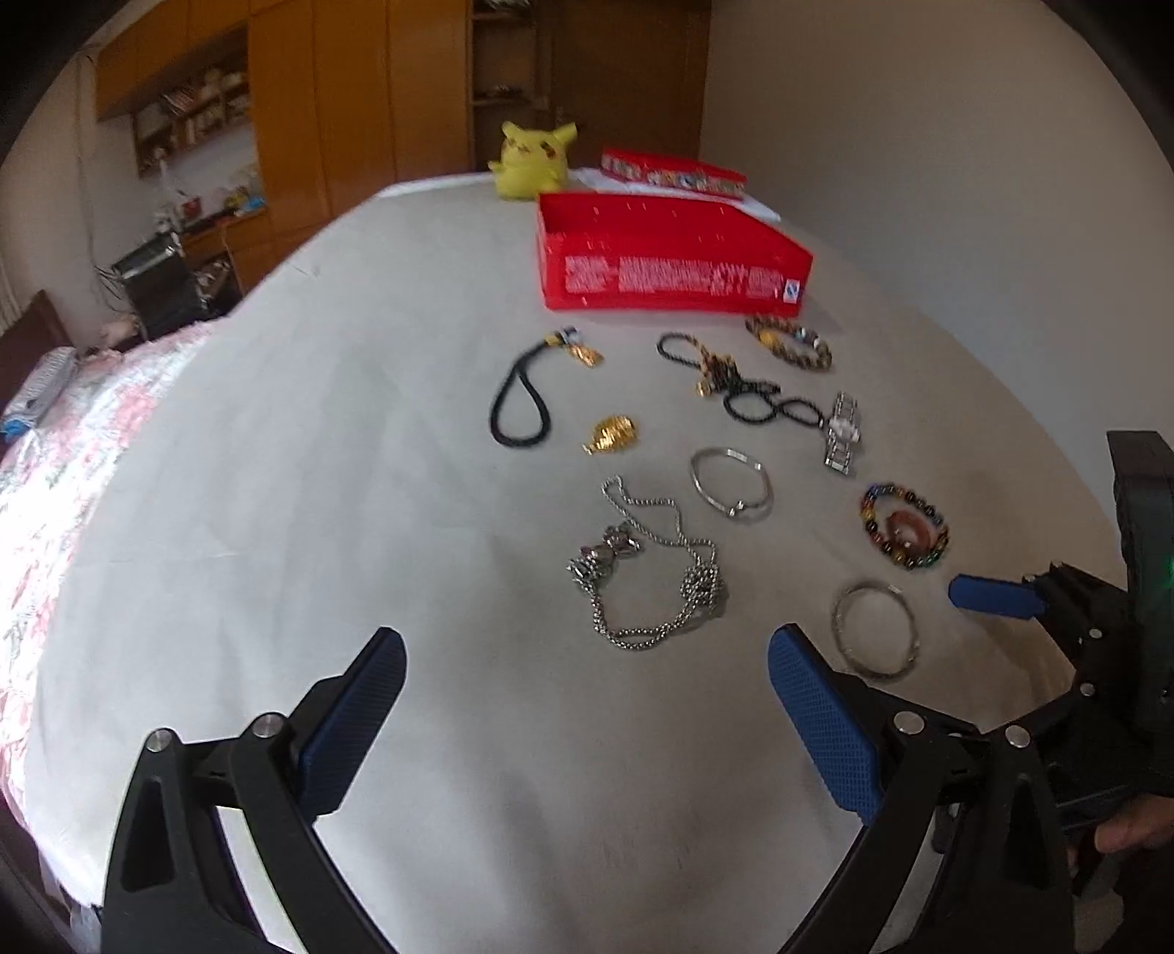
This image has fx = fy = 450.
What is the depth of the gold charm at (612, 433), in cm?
24.5
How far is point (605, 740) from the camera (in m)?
0.14
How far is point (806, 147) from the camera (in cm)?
120.3
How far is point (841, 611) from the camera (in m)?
0.18
